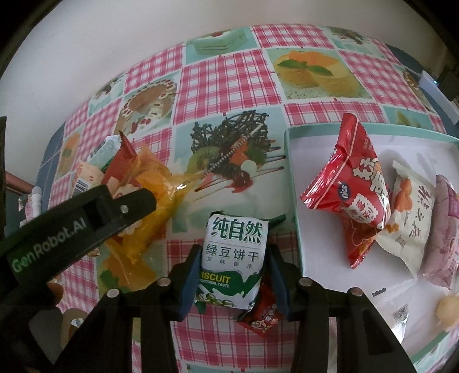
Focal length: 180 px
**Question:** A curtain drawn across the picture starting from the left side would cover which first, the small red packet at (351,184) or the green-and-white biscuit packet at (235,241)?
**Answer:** The green-and-white biscuit packet

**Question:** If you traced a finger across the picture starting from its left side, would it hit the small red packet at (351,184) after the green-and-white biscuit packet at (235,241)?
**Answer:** Yes

